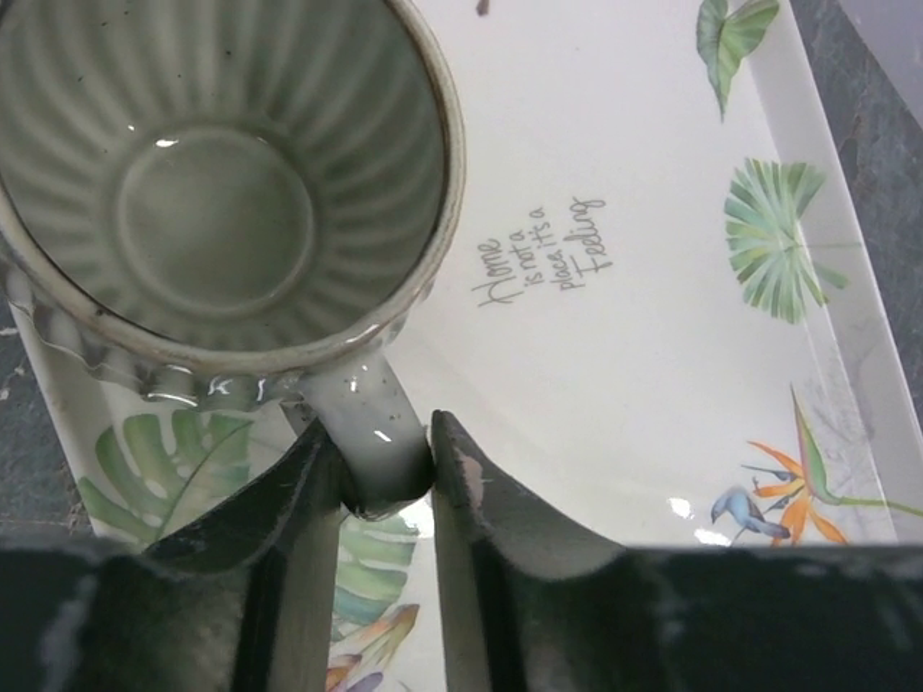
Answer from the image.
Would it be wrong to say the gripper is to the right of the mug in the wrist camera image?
No.
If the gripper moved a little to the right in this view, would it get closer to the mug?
No.
